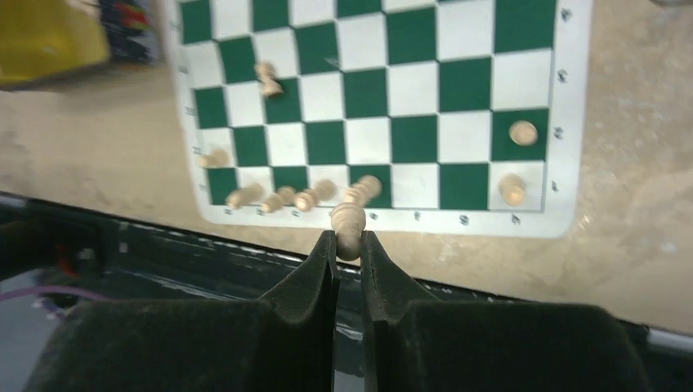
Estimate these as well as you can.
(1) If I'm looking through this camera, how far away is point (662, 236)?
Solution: 237 mm.
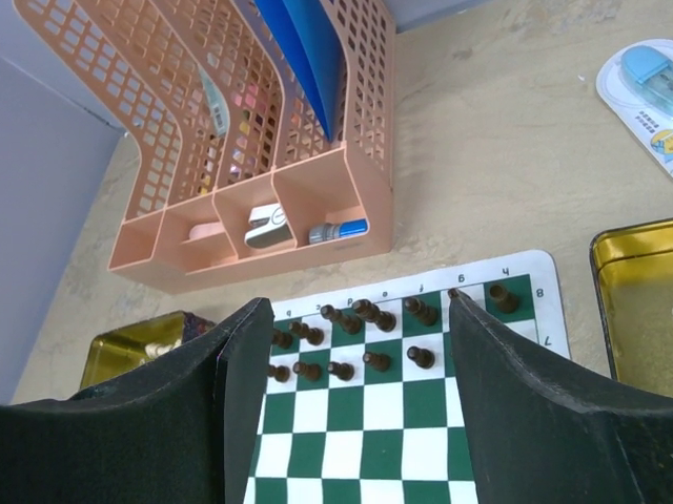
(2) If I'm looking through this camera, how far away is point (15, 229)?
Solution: 783 mm.
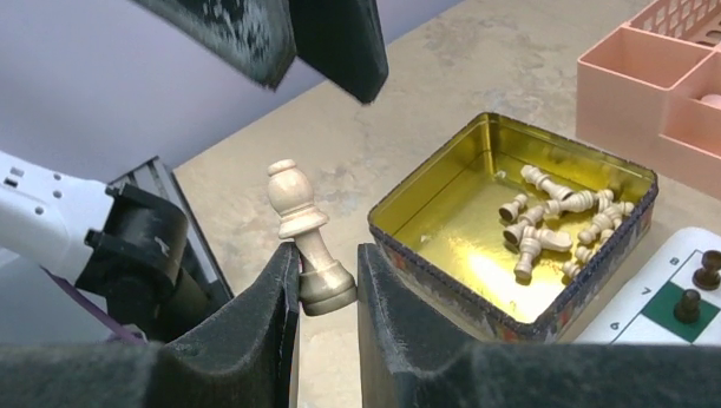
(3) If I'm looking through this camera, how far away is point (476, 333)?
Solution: 404 mm.
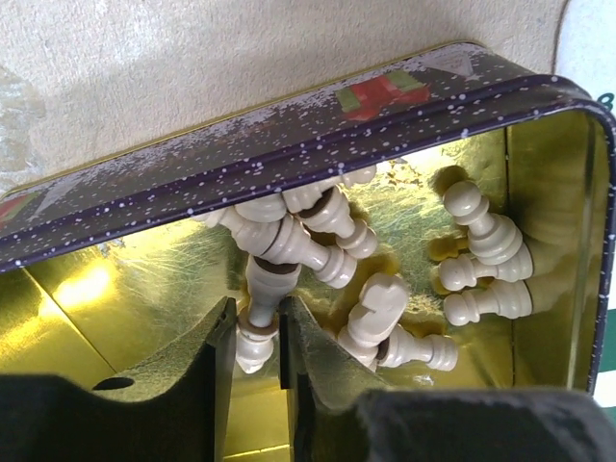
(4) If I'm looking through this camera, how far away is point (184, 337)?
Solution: 102 mm.
